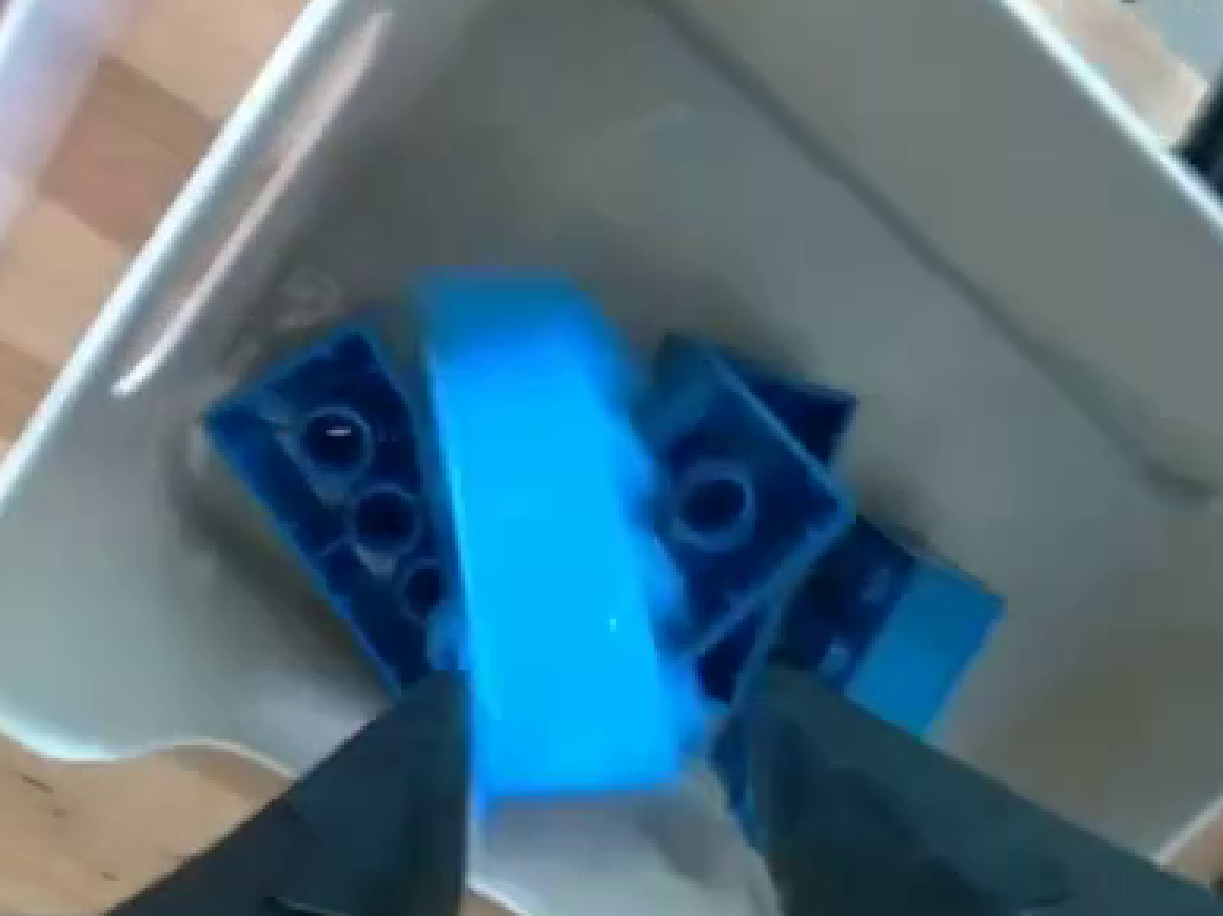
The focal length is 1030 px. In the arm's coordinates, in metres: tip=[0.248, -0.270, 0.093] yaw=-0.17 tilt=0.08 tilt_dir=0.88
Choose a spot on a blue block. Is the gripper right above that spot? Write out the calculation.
Blue block: at (551, 579)
Going straight down, the gripper lands at: (620, 707)
Error right in the image ≈ -0.007 m
Error up in the image ≈ 0.011 m
Image right, in the arm's axes = (cos(yaw), sin(yaw)) = (cos(-0.17), sin(-0.17)) = (0.986, -0.169)
Image up, in the arm's axes = (-sin(yaw), cos(yaw)) = (0.169, 0.986)
Move = error right * image right + error up * image up = -0.007 * (0.986, -0.169) + 0.011 * (0.169, 0.986) = (-0.005, 0.012) m
Target = tip + move = (0.248, -0.270) + (-0.005, 0.012) = (0.243, -0.258) m
Length of the move = sqrt((-0.005)^2 + 0.012^2) = 0.013 m
Lined up (within 0.02 m)? 0.013 < 0.02, so yes
